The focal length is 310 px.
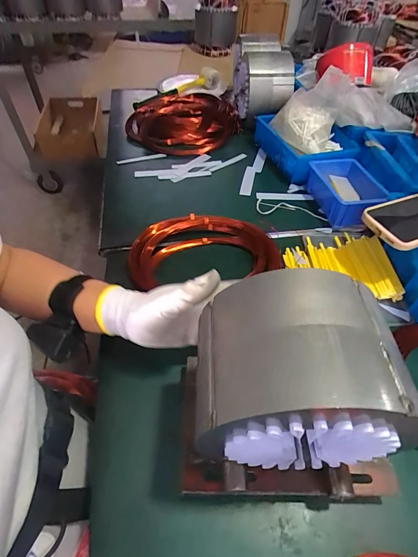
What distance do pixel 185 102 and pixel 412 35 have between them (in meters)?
1.257

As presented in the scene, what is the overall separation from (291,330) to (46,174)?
2068 millimetres

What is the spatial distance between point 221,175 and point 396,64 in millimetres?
636

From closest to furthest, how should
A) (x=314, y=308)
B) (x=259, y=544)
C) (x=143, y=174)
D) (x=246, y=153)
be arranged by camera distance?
(x=314, y=308), (x=259, y=544), (x=143, y=174), (x=246, y=153)

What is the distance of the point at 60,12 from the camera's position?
1344 mm

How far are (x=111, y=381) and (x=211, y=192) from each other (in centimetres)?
40.9

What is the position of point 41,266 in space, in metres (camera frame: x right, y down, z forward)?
(-0.213, -0.015, 0.399)

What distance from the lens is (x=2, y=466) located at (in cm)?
23.0

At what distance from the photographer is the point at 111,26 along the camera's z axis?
144.5 centimetres

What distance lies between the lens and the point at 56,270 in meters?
0.396

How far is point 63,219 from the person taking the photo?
6.088 feet

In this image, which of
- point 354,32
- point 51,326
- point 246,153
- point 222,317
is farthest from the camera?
point 354,32

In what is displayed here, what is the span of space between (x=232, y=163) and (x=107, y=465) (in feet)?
1.952

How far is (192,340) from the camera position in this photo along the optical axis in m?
0.358

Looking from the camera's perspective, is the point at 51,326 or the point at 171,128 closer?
the point at 51,326

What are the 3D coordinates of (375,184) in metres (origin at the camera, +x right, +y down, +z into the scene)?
(0.303, -0.171, 0.572)

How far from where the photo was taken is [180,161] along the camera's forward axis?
0.701 meters

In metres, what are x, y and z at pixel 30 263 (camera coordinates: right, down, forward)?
(-0.228, -0.020, 0.401)

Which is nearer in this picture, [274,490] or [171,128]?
[274,490]

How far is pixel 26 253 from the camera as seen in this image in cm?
40.8

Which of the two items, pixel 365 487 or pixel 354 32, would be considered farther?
pixel 354 32

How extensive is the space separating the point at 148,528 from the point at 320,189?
567 mm

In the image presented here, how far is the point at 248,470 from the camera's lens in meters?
0.291
